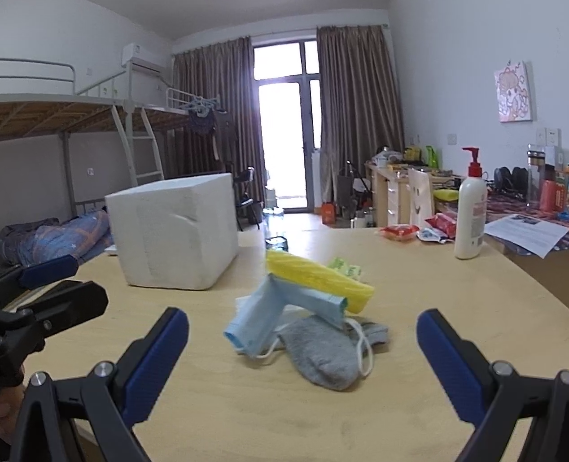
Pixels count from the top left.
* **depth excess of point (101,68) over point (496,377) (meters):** 2.17
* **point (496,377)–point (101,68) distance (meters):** 3.63
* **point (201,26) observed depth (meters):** 3.21
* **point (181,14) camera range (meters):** 2.70
